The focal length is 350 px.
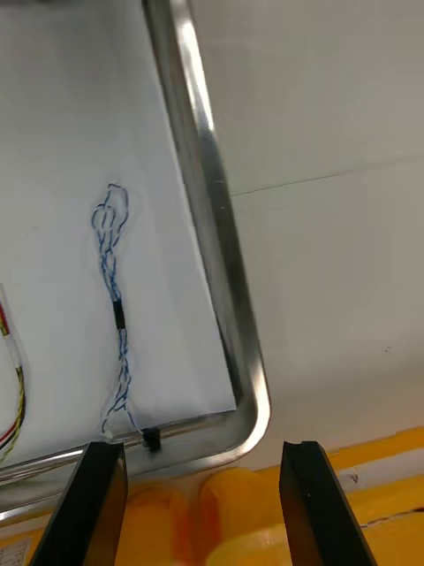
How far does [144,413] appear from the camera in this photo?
25.5cm

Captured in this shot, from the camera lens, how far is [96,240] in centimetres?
22.8

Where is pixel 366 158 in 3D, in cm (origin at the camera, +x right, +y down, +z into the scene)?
(11.3, -8.7, 24.3)

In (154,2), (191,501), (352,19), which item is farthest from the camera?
(191,501)

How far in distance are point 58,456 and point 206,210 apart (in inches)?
8.05

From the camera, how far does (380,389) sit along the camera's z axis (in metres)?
0.279

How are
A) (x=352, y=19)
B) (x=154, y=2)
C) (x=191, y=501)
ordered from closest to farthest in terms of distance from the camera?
(x=154, y=2) → (x=352, y=19) → (x=191, y=501)

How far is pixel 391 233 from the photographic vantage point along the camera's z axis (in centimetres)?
25.5

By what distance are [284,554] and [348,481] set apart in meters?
0.067

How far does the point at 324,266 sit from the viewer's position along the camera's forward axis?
25.4cm

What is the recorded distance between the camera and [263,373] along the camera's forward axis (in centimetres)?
22.9

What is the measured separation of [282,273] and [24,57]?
21.1 cm

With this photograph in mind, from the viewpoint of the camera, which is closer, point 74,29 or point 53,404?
point 74,29

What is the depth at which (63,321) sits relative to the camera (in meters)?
0.235

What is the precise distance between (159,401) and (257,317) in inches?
3.73

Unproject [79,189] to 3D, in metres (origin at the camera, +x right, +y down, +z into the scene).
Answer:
(-0.079, -0.059, 0.221)

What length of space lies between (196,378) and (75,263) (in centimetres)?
11.7

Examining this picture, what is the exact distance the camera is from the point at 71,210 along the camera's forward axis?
223 millimetres

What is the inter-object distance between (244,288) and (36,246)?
13.6 centimetres

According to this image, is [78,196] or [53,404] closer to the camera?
[78,196]

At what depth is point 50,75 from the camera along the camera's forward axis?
20.7cm

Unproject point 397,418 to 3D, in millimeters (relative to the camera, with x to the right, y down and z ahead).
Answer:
(160, 113, 286)
